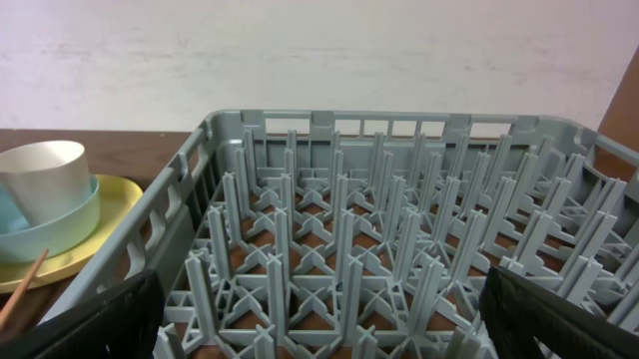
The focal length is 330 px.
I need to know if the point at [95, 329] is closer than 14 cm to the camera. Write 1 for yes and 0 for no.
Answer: 1
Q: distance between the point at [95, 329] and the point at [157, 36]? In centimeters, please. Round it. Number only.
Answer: 57
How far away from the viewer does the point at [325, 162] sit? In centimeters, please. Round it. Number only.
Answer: 45
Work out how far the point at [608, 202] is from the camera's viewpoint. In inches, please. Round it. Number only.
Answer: 13
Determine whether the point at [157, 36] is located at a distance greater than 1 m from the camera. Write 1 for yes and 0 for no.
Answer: 0
